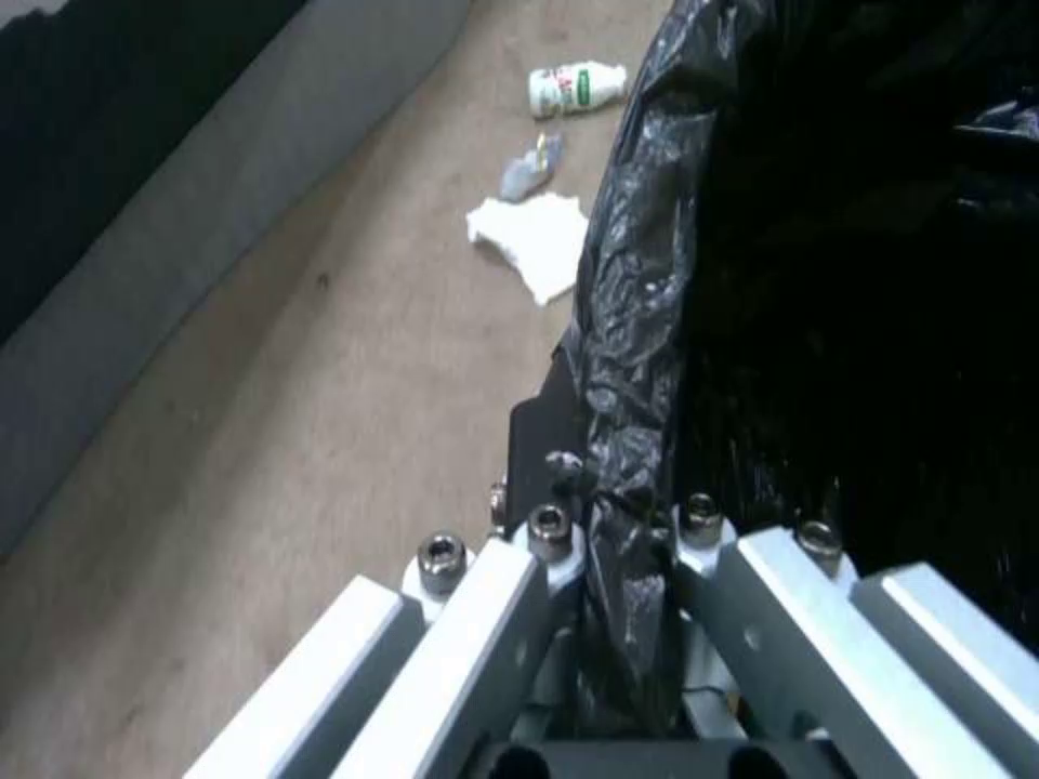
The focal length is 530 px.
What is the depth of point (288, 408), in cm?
56.5
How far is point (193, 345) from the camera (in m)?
0.631
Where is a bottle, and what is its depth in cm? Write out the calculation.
Location: (575, 88)
Edge pixels: (529, 95), (626, 79)
Span in pixels = sqrt((626 - 529)^2 + (95 - 79)^2) = 98 px
Actual span: about 13.5 cm
Distance from the camera = focal length * actual span / span in pixels = 530 * 13.5 / 98 = 73.0 cm
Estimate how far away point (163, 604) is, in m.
0.478
